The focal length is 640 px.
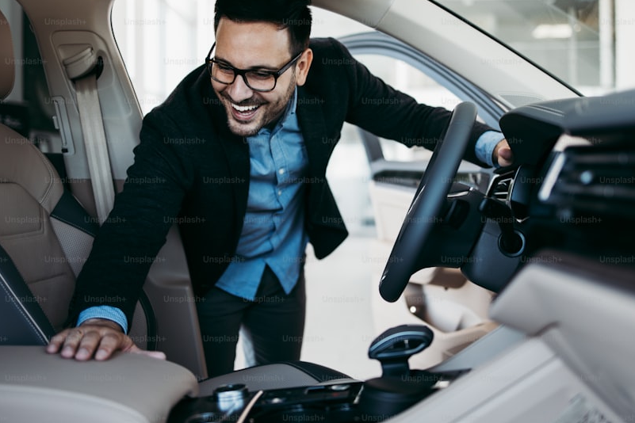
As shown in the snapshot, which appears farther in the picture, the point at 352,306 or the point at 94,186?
the point at 352,306

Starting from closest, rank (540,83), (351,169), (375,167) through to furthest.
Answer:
(540,83)
(375,167)
(351,169)

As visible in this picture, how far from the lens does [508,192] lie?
44.0 inches

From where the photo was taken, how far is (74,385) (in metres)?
0.87

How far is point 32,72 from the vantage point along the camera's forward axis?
2.76 meters

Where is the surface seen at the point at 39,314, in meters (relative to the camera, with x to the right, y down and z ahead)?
(-0.48, 0.18, 1.13)

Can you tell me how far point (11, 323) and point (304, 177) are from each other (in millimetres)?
797

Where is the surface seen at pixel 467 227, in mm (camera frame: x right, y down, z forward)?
(263, 28, 1109)

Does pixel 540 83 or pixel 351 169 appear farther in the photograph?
pixel 351 169

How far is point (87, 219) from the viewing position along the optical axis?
1596 millimetres

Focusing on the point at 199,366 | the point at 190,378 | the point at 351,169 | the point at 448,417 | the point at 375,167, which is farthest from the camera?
the point at 351,169

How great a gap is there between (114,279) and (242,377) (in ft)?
1.08

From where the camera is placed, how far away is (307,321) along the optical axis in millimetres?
3588

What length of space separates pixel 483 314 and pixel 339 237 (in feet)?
1.67

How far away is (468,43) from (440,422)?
99 centimetres

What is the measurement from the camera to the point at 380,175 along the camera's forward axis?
101 inches

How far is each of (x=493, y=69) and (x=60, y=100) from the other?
1.16 m

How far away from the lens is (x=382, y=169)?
2574 millimetres

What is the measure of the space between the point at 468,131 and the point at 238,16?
64cm

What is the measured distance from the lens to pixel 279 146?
5.26 feet

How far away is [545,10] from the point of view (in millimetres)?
1683

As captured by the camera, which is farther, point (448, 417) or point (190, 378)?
point (190, 378)

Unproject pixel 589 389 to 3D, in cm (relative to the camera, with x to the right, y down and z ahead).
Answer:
(32, 21, 74)
